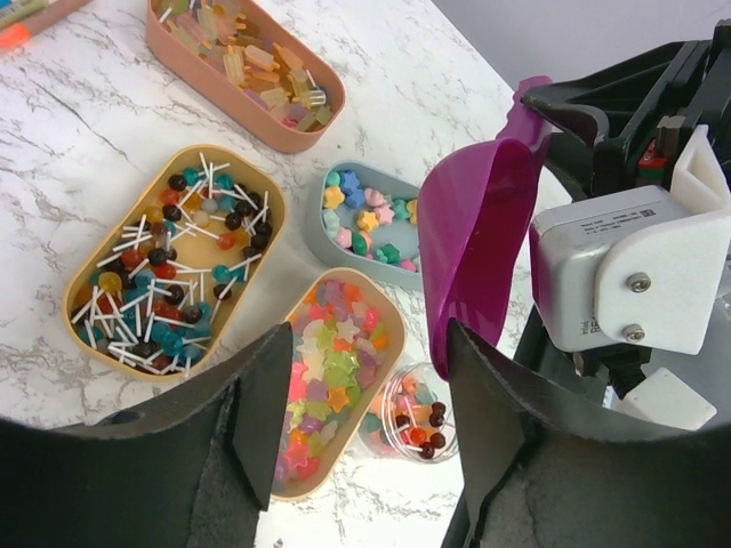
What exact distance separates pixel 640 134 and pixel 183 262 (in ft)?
1.058

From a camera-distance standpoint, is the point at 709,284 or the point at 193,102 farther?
the point at 193,102

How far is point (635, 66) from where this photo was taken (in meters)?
0.213

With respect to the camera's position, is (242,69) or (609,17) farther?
(609,17)

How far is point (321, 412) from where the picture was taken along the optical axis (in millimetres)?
374

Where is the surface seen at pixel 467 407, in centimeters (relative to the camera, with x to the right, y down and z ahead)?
(2.4, 3.3, 11.4)

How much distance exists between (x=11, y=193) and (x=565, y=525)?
400 mm

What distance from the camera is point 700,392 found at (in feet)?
2.288

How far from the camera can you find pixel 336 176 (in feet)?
1.401

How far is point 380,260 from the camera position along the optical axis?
0.439 meters

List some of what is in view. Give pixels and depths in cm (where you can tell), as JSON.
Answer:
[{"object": "small clear jar", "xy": [411, 413]}, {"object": "grey-blue tray", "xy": [368, 223], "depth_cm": 45.3}, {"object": "tan tray", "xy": [171, 263], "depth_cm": 34.7}, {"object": "magenta scoop", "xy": [480, 228]}, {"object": "yellow tray", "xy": [331, 377], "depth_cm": 39.2}, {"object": "pink tray", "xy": [246, 69], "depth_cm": 44.0}]

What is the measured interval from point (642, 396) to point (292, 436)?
0.924 feet

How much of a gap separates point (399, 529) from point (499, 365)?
1.169 ft

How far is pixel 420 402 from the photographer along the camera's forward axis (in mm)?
415

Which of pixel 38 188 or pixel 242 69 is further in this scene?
pixel 242 69

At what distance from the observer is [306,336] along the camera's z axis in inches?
15.29

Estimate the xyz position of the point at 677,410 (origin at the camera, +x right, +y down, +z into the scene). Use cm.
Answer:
(8.9, 3.9, 12.9)

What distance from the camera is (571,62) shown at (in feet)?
2.283
